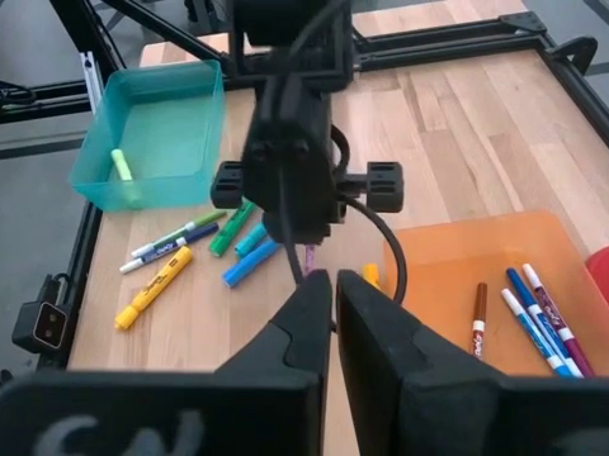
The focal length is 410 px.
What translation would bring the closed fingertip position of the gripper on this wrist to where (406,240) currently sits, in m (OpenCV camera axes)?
(0.107, -0.005, 0.363)

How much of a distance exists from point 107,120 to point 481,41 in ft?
2.084

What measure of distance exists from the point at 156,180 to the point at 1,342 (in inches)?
51.58

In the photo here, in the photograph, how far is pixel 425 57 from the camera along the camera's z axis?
70.1cm

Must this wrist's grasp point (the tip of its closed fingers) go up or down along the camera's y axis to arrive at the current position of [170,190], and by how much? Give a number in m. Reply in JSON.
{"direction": "up", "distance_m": 0.069}

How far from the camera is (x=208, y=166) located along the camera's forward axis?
57.1 cm

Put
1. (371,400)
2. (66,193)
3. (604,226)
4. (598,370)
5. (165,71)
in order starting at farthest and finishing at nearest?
(66,193)
(165,71)
(604,226)
(598,370)
(371,400)

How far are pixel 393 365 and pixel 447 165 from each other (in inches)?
21.81

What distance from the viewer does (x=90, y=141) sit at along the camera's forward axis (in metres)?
0.604

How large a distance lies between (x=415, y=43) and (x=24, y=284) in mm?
1596

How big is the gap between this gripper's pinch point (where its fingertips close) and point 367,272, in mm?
376

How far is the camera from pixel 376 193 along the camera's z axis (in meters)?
0.364

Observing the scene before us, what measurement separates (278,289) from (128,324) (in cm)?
17.8

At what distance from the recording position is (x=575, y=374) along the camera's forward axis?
1.299 ft

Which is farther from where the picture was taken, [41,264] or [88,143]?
[41,264]

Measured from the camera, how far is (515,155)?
57.3 centimetres

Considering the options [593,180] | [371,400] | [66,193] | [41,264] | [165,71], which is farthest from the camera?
[66,193]

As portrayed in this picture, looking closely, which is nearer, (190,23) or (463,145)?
(463,145)

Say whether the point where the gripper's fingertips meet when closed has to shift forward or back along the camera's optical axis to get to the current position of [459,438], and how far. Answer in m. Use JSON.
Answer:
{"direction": "back", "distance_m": 0.065}

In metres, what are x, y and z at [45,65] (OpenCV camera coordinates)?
(-1.551, -0.974, 2.427)

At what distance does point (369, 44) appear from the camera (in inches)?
28.77

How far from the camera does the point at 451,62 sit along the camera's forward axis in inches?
27.66

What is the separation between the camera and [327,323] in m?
0.075

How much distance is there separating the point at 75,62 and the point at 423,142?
8.233ft

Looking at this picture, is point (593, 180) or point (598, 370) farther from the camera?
point (593, 180)

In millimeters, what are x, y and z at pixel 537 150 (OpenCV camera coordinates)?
(322, -108, 575)

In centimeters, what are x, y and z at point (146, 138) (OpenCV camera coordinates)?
(-25.8, -14.6, 67.0)
